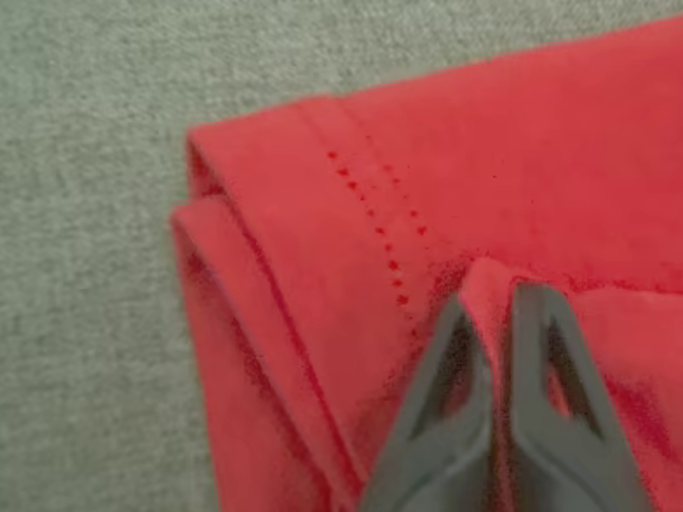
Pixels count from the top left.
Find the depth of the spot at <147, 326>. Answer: 10.6 cm, roughly.
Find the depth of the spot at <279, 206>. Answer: 10.7 cm, roughly.
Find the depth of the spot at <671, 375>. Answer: 9.6 cm, roughly.
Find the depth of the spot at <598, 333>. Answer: 9.9 cm, roughly.
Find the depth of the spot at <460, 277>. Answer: 10.4 cm, roughly.
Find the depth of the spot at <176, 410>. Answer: 10.3 cm, roughly.
